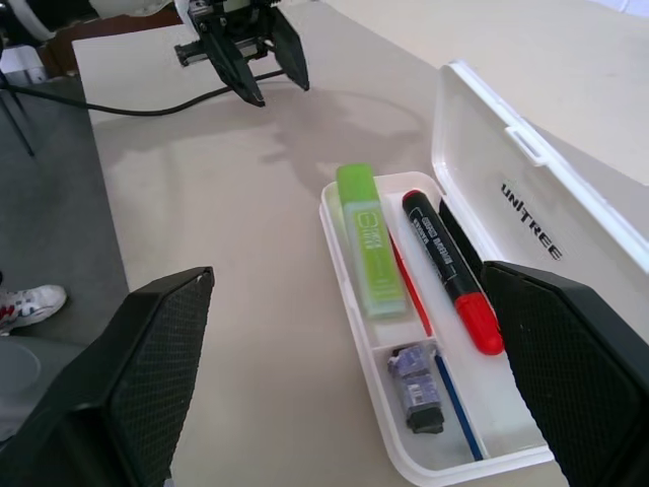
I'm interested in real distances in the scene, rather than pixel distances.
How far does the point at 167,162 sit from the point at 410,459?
29.7cm

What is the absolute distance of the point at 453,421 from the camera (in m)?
0.197

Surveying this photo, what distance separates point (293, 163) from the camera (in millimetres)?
350

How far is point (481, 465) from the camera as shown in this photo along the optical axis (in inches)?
7.11

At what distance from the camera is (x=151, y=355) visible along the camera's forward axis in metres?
0.065

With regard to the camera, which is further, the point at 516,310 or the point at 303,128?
the point at 303,128

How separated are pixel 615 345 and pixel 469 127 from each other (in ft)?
0.730

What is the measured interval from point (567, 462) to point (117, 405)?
2.90 inches

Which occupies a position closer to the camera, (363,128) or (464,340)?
(464,340)

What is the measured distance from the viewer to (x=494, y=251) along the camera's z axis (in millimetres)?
253

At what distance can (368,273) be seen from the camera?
24.7 centimetres

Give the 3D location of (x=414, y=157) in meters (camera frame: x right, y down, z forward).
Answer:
(0.084, -0.075, 0.352)

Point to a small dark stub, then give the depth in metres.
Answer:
(416,374), 0.203 metres

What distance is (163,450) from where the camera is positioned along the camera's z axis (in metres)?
0.068

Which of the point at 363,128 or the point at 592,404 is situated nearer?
the point at 592,404

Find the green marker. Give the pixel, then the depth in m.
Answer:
[368,240], 0.256 m

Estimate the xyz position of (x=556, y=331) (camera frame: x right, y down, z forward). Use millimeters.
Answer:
(43, 16, 72)

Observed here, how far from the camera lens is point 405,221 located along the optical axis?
29.4cm

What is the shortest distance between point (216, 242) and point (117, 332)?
0.745 ft

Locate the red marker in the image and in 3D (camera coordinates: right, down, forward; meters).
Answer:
(450,272), at (0.080, 0.018, 0.242)
